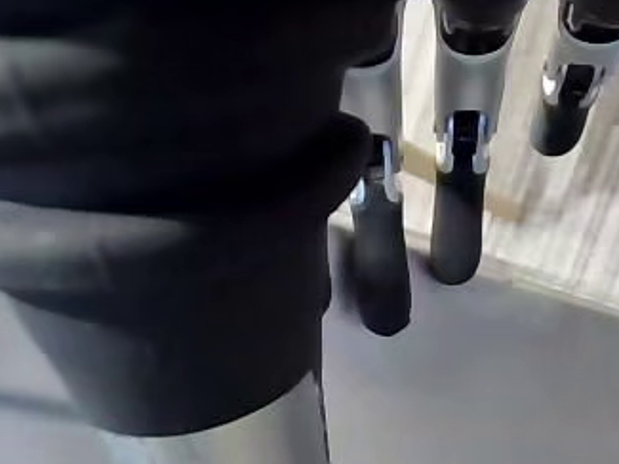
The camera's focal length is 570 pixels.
Q1. So how far away from us is pixel (269, 451) in this picture in inches? Roughly is fine.
A1. 3 inches

Q2. At what distance from the camera does pixel (273, 457) appear in inches? Roughly is fine.
A2. 3 inches

Q3. In this picture, how far from the camera is pixel (494, 90) in inches? Roughly is fine.
A3. 6 inches

Q4. I need to know: is pixel (164, 445) over 1.8 inches from the camera? Answer yes or no.
A4. Yes

